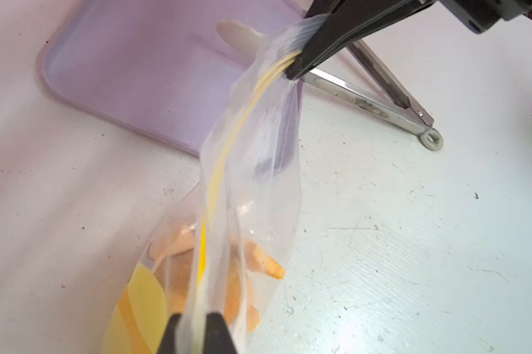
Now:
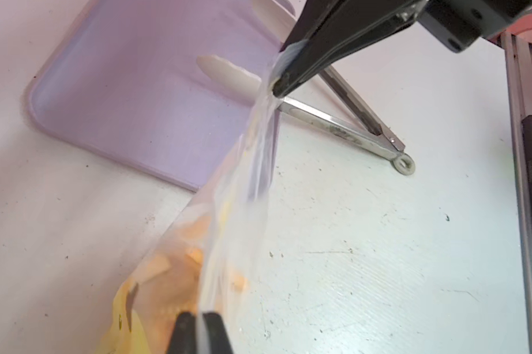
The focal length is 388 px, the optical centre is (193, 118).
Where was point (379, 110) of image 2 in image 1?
[407, 82]
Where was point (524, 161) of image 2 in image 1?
out of view
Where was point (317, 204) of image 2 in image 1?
[341, 178]
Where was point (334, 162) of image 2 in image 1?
[359, 135]
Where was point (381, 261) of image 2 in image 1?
[408, 238]
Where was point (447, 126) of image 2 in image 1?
[476, 101]
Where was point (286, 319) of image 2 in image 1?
[309, 296]
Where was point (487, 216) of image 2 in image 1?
[518, 194]
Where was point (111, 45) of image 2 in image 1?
[126, 10]
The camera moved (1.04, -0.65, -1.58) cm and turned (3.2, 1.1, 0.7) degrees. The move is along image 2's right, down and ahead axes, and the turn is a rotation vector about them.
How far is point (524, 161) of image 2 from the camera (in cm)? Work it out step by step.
Same point in image 1: out of view, so can't triangulate
Depth ≈ 45.4 cm
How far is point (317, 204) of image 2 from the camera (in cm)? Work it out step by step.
Same point in image 1: (341, 178)
Lens distortion: small
With the camera's turn undone = (341, 178) rotated by (-3.2, -1.1, -0.7) degrees = (335, 198)
Disparity in x = 335 − 317 = 18 px
Pixels from centre = 335 − 193 = 142 px
Depth = (focal length × move right − pixels from centre × move ahead) / disparity = (388 × 1.04 − 142 × (-1.58)) / 18 = (403.52 − (-224.36)) / 18 = 627.88 / 18 = 34.9 cm
